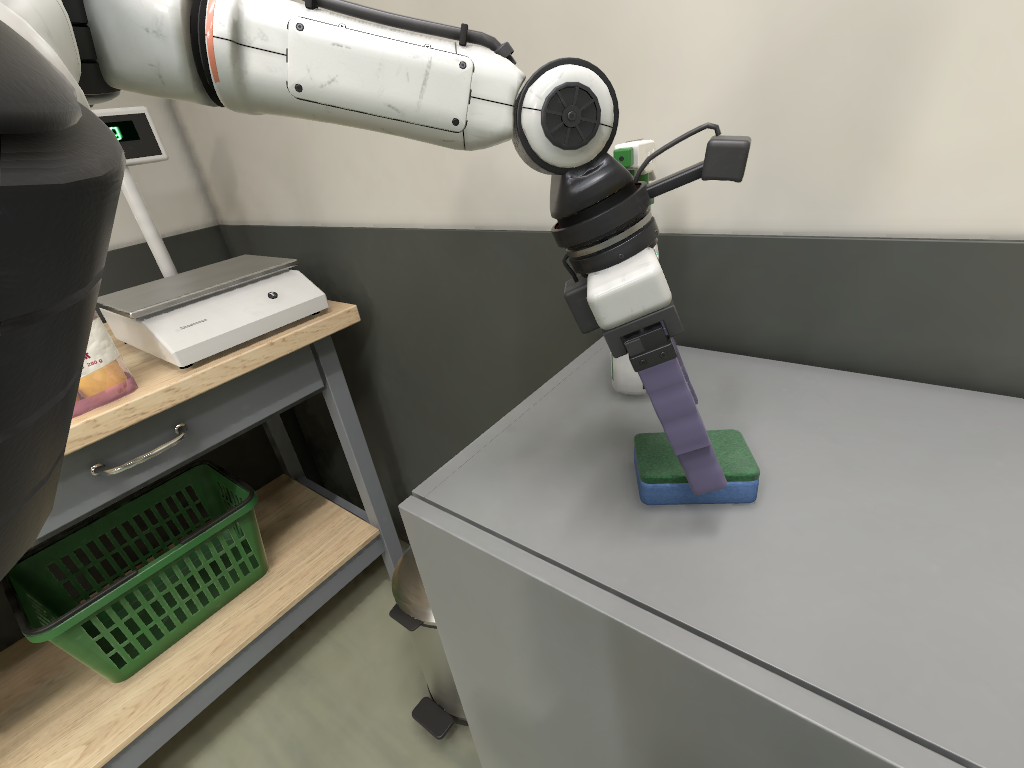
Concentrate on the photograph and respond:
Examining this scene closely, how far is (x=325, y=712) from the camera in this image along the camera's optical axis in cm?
115.2

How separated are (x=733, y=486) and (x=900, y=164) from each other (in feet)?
1.155

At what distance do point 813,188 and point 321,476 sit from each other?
171.0cm

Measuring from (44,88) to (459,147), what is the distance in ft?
0.883

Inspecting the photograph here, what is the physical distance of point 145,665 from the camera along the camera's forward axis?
1.039 meters

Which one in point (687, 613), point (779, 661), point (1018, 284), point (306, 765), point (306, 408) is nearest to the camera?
point (779, 661)

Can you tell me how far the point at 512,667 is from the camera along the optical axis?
1.568 feet

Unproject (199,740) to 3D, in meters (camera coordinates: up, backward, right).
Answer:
(-0.821, -1.134, -0.719)

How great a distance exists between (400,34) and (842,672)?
1.460ft

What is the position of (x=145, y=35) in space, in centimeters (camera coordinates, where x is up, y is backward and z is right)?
(18.0, -25.4, -18.9)

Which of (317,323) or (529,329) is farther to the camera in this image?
(317,323)

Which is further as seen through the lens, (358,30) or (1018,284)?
(1018,284)

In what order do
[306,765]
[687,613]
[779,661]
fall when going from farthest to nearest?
1. [306,765]
2. [687,613]
3. [779,661]

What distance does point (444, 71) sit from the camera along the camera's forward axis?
0.917ft

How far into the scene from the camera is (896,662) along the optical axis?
0.287 meters

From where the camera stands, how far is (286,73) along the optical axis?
0.899 ft

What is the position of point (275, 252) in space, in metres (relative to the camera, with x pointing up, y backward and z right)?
(0.333, -1.247, -0.598)

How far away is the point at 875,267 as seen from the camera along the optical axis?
0.507 meters

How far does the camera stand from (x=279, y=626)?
1.136 meters

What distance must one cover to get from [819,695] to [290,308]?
3.156ft

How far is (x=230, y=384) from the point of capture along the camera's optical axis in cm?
93.1

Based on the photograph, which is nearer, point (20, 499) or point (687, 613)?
point (20, 499)

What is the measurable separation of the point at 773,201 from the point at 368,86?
45.4cm
